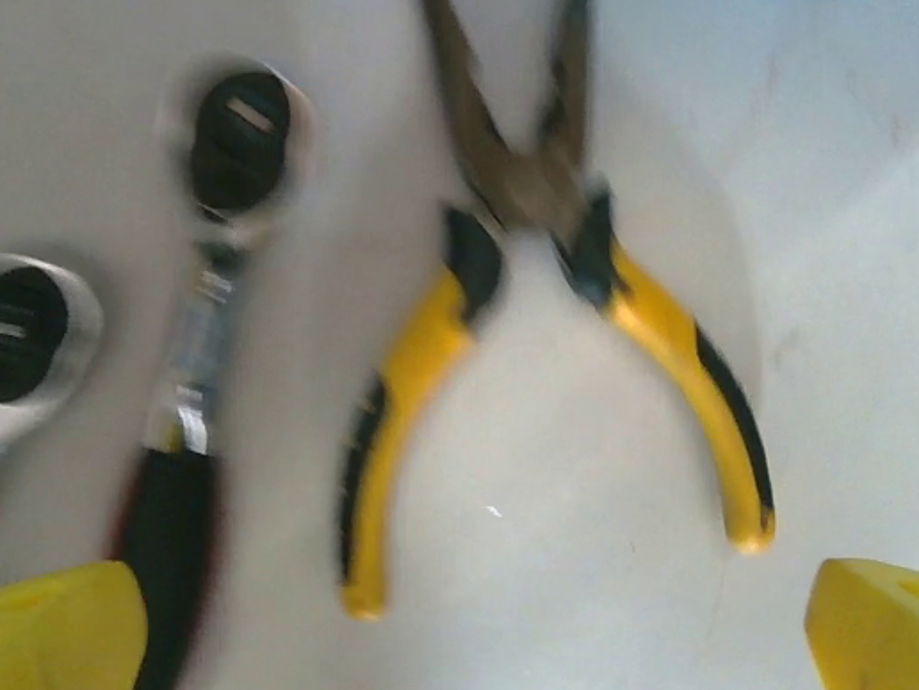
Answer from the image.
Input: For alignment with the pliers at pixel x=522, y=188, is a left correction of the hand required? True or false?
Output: false
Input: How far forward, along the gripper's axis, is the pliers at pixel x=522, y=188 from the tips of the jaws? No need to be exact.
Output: 8 cm
